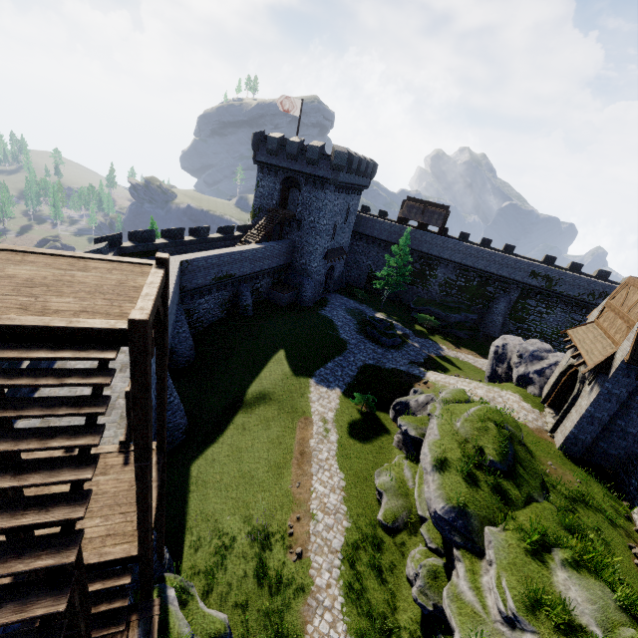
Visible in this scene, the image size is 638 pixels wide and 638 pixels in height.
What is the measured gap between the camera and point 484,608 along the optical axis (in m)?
10.2

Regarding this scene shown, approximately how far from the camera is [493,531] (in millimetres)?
11648

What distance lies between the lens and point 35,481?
3496 millimetres

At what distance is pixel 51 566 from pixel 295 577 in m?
12.9

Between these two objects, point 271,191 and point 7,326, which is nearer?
point 7,326

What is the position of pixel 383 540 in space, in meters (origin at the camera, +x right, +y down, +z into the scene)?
(3.00, 10.34, 14.87)

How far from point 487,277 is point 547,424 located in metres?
26.9

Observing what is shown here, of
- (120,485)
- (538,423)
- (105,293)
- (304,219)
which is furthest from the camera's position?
(304,219)

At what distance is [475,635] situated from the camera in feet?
31.1

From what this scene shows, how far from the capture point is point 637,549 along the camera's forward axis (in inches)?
495

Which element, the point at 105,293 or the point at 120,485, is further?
the point at 120,485

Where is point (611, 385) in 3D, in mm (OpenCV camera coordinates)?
(14037, 3181, 15305)

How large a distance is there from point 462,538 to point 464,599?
1794mm

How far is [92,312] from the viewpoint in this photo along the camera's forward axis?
4996 millimetres

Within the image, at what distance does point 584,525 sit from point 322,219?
103ft

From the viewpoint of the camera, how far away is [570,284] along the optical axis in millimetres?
37969

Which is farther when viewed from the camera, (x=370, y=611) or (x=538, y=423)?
(x=538, y=423)

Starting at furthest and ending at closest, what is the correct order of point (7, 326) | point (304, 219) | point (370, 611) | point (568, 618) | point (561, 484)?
point (304, 219) → point (561, 484) → point (370, 611) → point (568, 618) → point (7, 326)

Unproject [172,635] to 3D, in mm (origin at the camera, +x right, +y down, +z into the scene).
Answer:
(-4267, 9247, 9320)

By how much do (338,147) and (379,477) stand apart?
97.7ft

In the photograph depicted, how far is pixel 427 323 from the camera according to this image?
132ft

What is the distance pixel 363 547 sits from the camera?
1441cm

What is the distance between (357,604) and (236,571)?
16.7 feet
